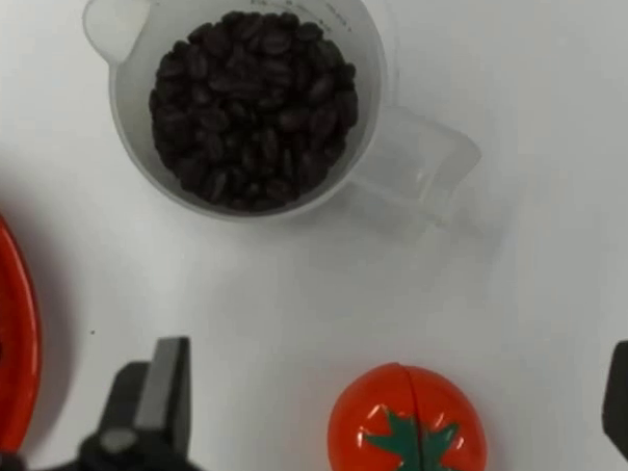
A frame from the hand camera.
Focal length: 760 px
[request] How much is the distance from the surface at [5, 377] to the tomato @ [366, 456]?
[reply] 14.5 centimetres.
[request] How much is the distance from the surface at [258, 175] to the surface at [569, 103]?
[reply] 14.0 centimetres.
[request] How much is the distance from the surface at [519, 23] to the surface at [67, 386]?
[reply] 23.8 centimetres.
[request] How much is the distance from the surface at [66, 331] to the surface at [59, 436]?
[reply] 4.4 centimetres.
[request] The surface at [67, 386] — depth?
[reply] 30.8 centimetres.
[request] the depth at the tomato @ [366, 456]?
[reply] 26.9 centimetres.
